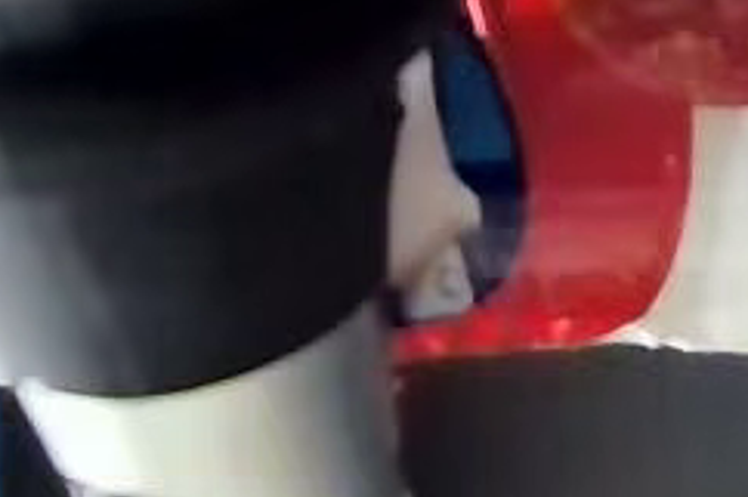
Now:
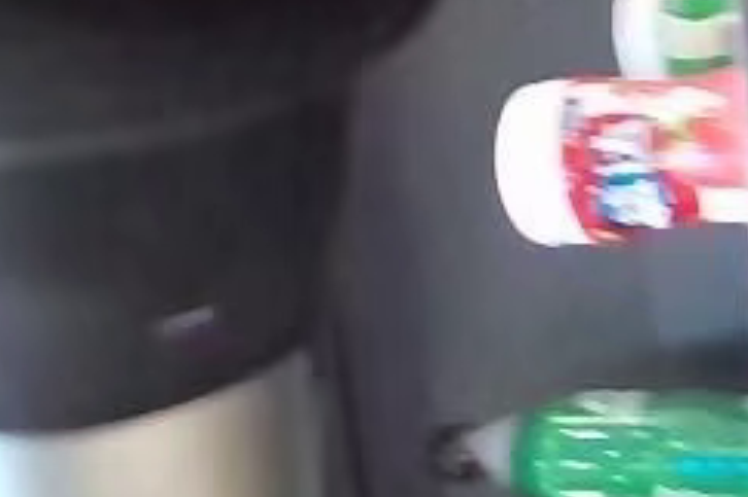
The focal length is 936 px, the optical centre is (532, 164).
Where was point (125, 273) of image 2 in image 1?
on the gripper
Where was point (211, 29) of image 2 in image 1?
on the gripper
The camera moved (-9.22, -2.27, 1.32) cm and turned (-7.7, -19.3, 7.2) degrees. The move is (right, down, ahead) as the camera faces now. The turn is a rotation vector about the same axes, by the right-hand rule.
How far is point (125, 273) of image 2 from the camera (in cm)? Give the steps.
Same point in image 1: it moves with the camera, so can't triangulate
Depth ≈ 6.6 cm
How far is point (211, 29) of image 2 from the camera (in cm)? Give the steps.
Same point in image 1: it moves with the camera, so can't triangulate
Depth ≈ 5.9 cm
